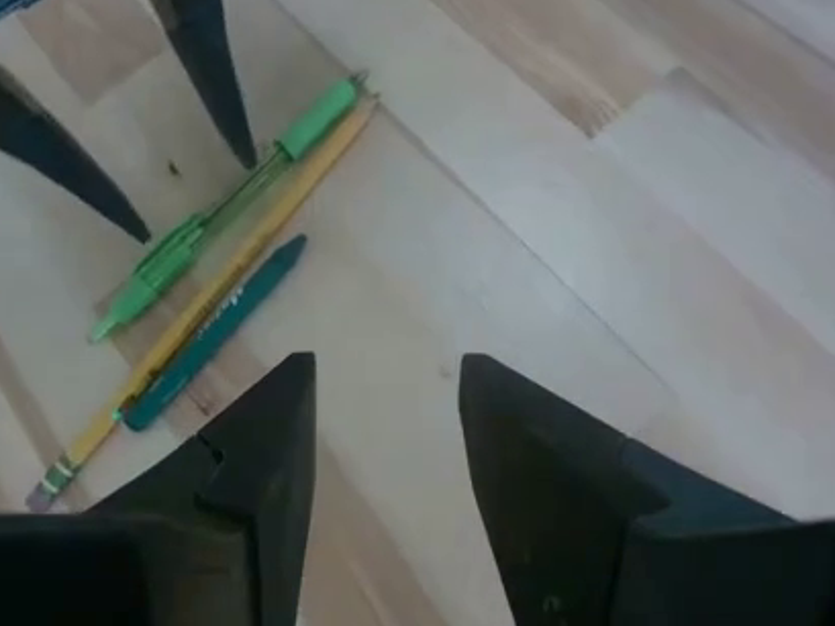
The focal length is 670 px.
<question>How deep is the dark teal pen at (254, 292) relative to the fingertips, in the gripper's pointing direction?
1: 0.206 meters
2: 0.120 meters
3: 0.071 meters</question>
<answer>2</answer>
<question>How much do the fingers need to go left or right to get in line with the green pen at (168, 262)?
1: right by 0.068 meters
2: left by 0.068 meters</question>
<answer>2</answer>
<question>Gripper needs to face the yellow pencil at (64, 472). What's the shift across and up/down?
1: left by 0.102 meters, up by 0.092 meters
2: right by 0.102 meters, up by 0.092 meters
3: right by 0.102 meters, down by 0.092 meters
4: left by 0.102 meters, down by 0.092 meters</question>
<answer>4</answer>
<question>Compute the lateral displacement of the dark teal pen at (254, 292) from the center of the fingertips.
1: right by 0.036 meters
2: left by 0.036 meters</question>
<answer>2</answer>
